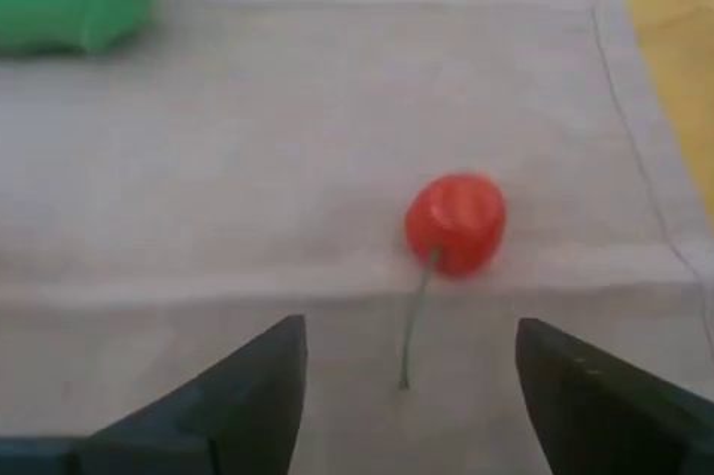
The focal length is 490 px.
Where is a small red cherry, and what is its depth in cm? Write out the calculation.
Pixel: (453, 224)
Opposite edges: (455, 174), (455, 279)
Size in pixels = 279 - 174 = 105 px
Real size ≈ 2.7 cm
Distance = focal length * real size / size in pixels = 490 * 2.7 / 105 = 12.6 cm
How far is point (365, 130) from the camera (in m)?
0.145
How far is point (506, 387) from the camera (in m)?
0.118
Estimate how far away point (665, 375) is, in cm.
12.2
